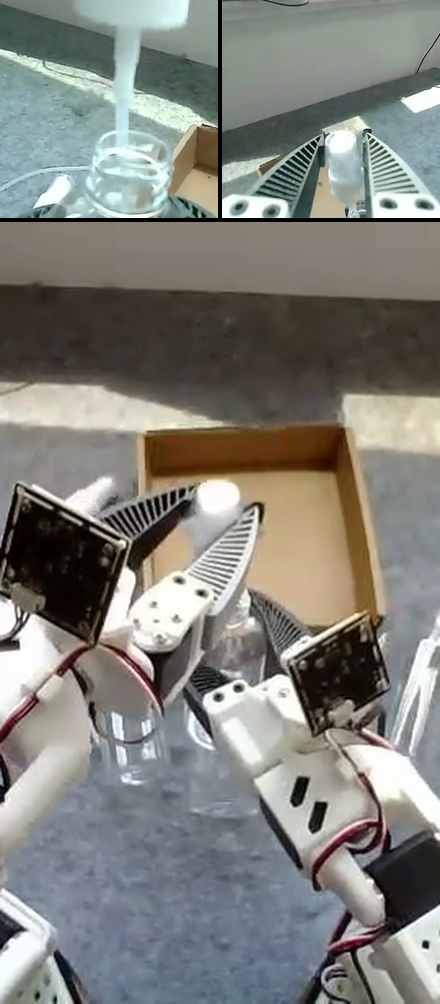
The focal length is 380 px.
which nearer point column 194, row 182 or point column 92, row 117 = point column 194, row 182
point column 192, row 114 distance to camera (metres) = 0.398
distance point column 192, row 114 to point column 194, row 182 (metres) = 0.103
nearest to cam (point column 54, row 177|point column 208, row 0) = point column 54, row 177
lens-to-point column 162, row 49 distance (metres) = 0.523
